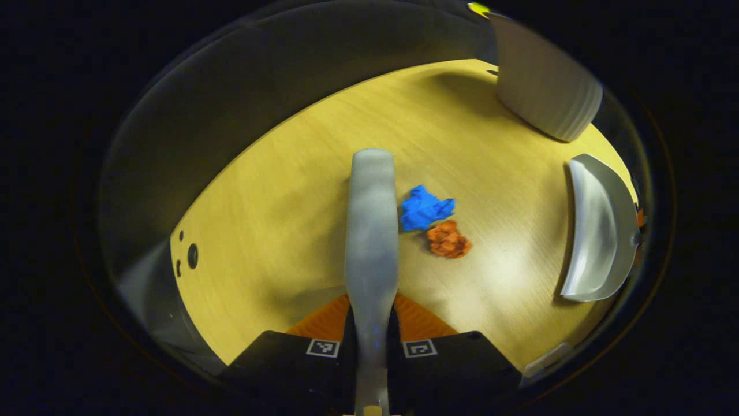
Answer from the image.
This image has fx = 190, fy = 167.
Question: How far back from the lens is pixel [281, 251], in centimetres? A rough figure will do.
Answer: 17 cm

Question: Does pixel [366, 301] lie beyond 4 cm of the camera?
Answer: yes

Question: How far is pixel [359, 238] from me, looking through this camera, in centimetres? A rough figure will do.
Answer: 11 cm

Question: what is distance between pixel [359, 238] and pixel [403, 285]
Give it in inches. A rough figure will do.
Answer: 3 in

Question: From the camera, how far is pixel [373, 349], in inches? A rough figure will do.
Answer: 3 in

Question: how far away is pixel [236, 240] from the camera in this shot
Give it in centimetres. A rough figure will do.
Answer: 19 cm

